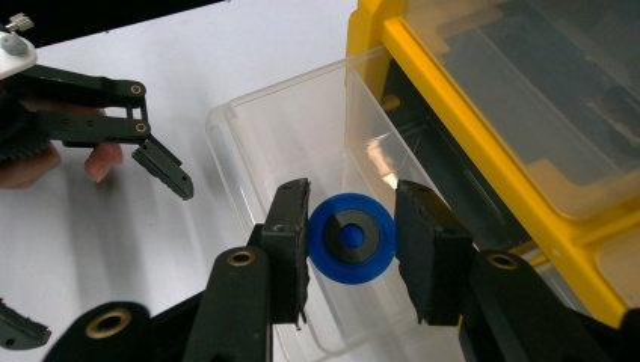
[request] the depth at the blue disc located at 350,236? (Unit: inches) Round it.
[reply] I'd estimate 3 in.
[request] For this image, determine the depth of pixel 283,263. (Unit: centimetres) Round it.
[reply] About 7 cm from the camera.
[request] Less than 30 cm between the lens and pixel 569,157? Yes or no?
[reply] yes
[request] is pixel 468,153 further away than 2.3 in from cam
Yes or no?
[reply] yes
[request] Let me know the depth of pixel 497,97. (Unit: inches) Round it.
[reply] Roughly 5 in from the viewpoint.
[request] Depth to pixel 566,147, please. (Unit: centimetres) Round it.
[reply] Around 11 cm.
